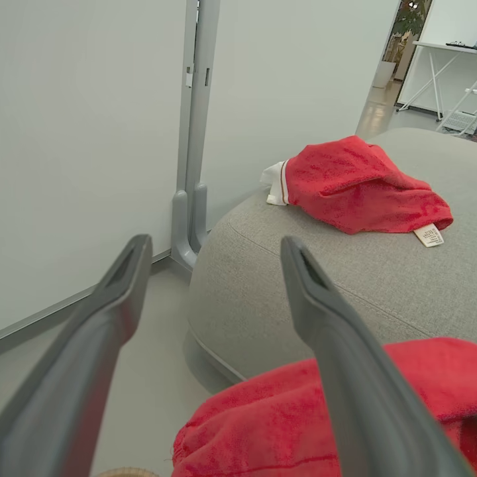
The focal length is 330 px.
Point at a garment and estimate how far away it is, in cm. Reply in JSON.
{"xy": [342, 179], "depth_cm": 39.0}
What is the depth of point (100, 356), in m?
0.069
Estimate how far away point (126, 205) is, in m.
0.659
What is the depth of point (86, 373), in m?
0.064
